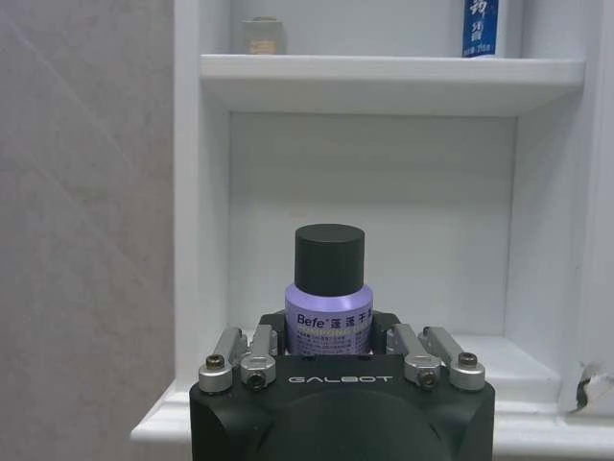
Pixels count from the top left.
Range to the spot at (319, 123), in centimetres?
About 35.0 cm.
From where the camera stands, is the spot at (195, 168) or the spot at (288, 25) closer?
The spot at (195, 168).
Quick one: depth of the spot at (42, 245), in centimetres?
About 38.7 cm.
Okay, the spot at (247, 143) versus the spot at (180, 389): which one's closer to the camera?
The spot at (180, 389).
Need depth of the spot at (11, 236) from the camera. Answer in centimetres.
About 38.6 cm.
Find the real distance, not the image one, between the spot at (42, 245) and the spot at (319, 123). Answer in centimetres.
About 31.3 cm.
